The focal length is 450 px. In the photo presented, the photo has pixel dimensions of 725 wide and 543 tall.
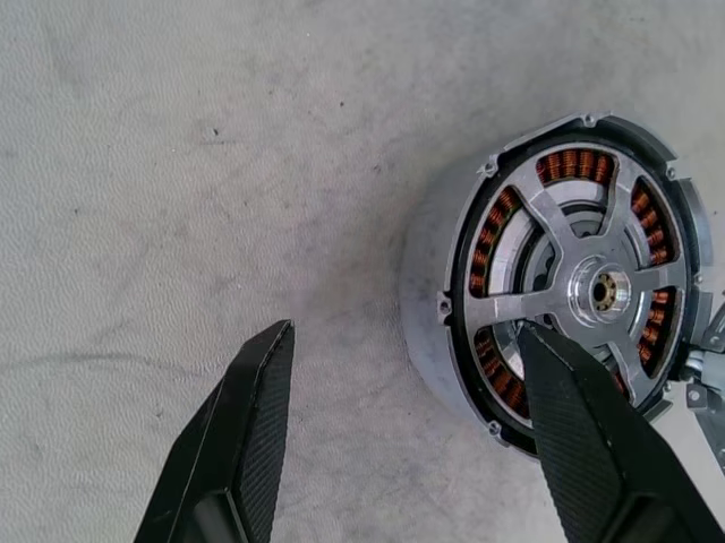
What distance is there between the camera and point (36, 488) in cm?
9.7

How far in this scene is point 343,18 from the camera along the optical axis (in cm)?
11.7

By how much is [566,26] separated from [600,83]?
0.022 meters

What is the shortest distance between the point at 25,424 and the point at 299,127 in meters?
0.092

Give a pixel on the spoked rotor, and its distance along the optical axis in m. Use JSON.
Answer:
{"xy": [573, 232], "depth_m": 0.113}

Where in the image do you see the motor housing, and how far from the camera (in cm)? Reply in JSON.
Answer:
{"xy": [425, 296], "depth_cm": 11.1}

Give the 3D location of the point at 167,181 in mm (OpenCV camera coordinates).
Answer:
(-43, -20, 102)

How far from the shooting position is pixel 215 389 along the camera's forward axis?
7.7 cm

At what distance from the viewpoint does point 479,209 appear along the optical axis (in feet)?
0.347

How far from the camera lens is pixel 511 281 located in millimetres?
112

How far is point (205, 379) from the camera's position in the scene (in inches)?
4.26

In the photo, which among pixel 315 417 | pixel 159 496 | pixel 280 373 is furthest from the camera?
pixel 315 417

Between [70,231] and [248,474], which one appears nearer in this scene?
[248,474]

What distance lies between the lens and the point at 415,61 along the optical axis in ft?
0.411

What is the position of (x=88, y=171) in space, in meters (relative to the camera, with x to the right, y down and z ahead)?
(-0.058, -0.021, 0.097)

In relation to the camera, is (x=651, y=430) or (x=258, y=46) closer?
(x=651, y=430)

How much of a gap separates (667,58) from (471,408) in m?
0.150

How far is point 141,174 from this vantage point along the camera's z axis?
100 millimetres

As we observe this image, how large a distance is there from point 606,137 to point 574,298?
44 millimetres
